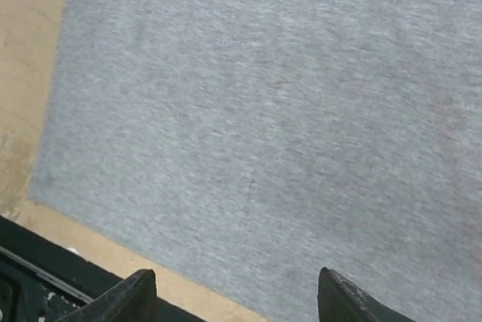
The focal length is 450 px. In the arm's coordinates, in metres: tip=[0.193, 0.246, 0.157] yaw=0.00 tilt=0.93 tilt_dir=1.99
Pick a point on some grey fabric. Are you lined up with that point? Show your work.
Grey fabric: pixel (274, 113)
Where the gripper would land, going straight down: (348, 244)
Offset right in the image ≈ -0.047 m
Offset up in the image ≈ 0.083 m
Image right, in the arm's axes = (cos(yaw), sin(yaw)) = (cos(0.00), sin(0.00)) = (1.000, 0.000)
Image up, in the arm's axes = (-sin(yaw), cos(yaw)) = (0.000, 1.000)
Move = offset right × image right + offset up × image up = -0.047 × (1.000, 0.000) + 0.083 × (0.000, 1.000) = (-0.047, 0.083) m
Target = tip + move = (0.193, 0.246) + (-0.047, 0.083) = (0.146, 0.329) m
Length of the move = √((-0.047)² + 0.083²) = 0.095 m
Lined up (within 0.02 m)? 0.095 ≥ 0.02, so no
